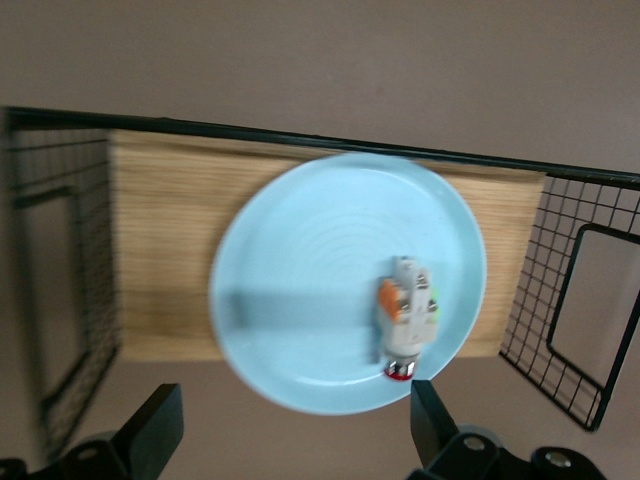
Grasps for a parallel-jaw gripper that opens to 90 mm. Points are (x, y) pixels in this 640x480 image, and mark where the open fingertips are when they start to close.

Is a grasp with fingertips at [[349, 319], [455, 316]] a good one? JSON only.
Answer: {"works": true}

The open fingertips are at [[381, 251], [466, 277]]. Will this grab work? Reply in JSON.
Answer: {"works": false, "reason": "slips"}

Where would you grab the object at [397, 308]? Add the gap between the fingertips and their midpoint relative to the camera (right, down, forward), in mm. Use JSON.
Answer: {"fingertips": [[365, 321], [441, 313]], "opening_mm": 61, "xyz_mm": [61, 55, 289]}

